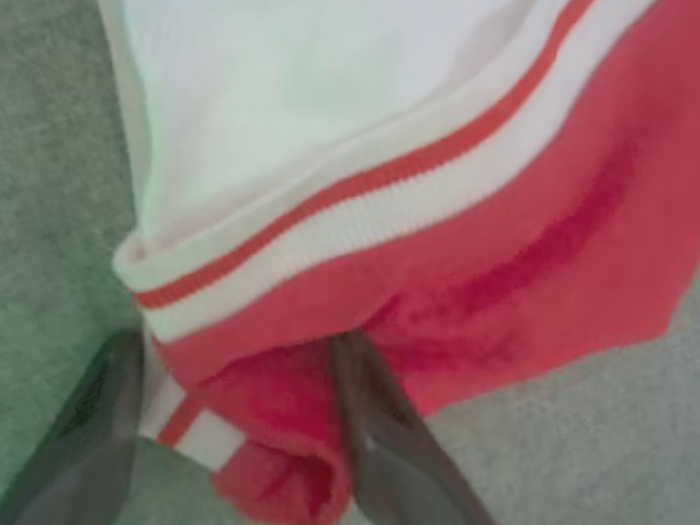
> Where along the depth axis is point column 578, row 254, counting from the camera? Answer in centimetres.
It's roughly 11.7 centimetres from the lens.
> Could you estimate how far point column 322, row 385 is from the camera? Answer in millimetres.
Its depth is about 93 millimetres.
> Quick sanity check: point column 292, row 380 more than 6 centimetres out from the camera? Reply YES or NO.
YES.
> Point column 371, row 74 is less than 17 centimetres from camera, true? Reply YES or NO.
YES.
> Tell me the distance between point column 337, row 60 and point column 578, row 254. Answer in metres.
Just about 0.058 metres.
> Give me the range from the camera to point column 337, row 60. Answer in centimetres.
Somewhere near 9.1 centimetres.
